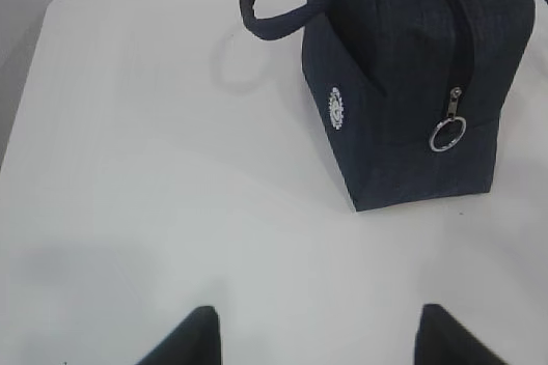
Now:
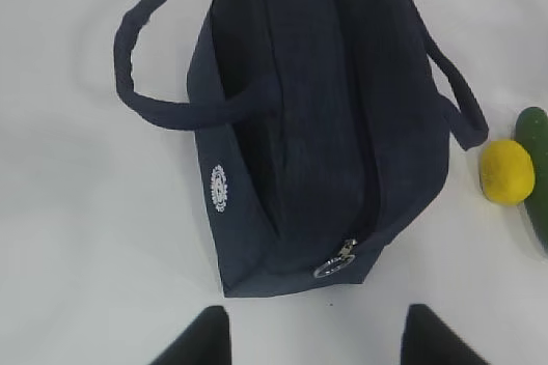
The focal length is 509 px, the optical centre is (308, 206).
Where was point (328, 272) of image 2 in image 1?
[445, 146]
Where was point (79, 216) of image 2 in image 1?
[227, 166]
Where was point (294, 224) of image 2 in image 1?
[394, 69]
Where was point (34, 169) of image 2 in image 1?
[192, 139]
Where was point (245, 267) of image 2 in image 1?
[365, 160]
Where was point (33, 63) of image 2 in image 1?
[188, 75]
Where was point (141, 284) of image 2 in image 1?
[281, 210]
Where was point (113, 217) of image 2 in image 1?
[254, 164]
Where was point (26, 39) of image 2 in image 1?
[182, 61]
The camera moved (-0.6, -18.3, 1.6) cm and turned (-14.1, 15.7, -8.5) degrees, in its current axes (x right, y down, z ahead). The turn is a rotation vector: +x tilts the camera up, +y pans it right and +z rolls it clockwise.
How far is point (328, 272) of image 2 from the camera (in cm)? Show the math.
Match in image 1: (445, 146)
Lens distortion: small
With the camera's turn undone = (445, 146) rotated by (14.1, -15.7, 8.5) degrees = (323, 29)
Shift in y = 29 − 272 = -243 px
Pixels from centre = 29 − 206 = -177 px
Depth = (focal length × move down − pixels from centre × move ahead) / shift = (509 × (-18.3) − (-177) × 1.6) / (-243) = (-9314.7 − (-283.2)) / (-243) = -9031.5 / (-243) = 37.2 cm
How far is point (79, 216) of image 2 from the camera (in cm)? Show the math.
Match in image 1: (227, 166)
Lens distortion: small
With the camera's turn undone = (227, 166) rotated by (14.1, -15.7, 8.5) degrees = (82, 0)
Shift in y = 0 − 216 = -216 px
Pixels from centre = 0 − 206 = -206 px
Depth = (focal length × move down − pixels from centre × move ahead) / shift = (509 × (-18.3) − (-206) × 1.6) / (-216) = (-9314.7 − (-329.6)) / (-216) = -8985.1 / (-216) = 41.6 cm
